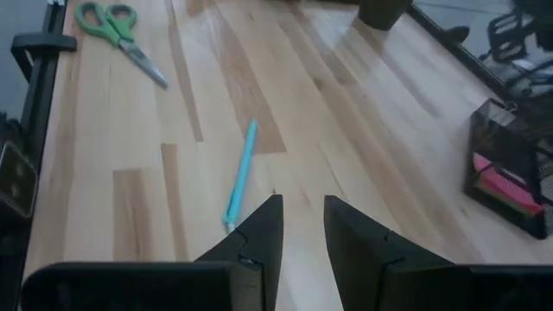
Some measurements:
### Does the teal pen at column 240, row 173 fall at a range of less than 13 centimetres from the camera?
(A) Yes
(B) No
B

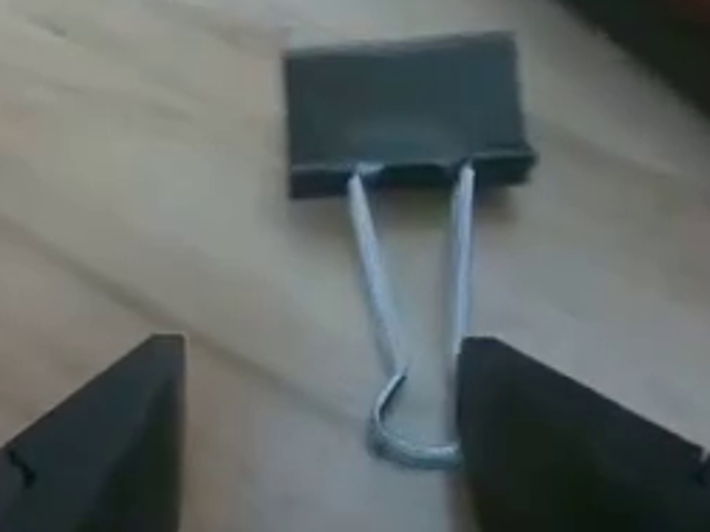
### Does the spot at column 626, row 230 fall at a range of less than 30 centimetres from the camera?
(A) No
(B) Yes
B

